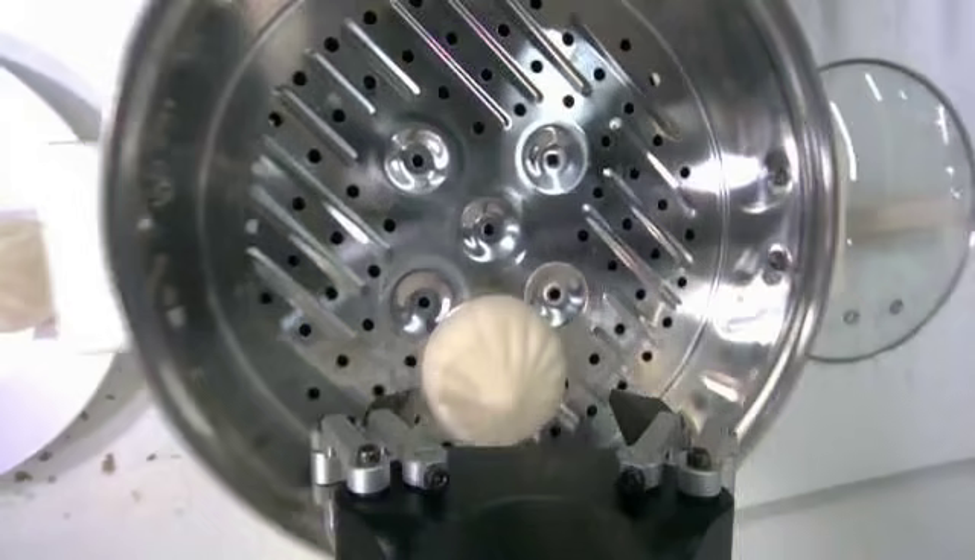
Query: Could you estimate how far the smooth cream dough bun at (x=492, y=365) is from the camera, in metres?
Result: It's about 0.245 m away.
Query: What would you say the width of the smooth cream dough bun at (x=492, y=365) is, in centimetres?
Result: Roughly 7.2 cm.
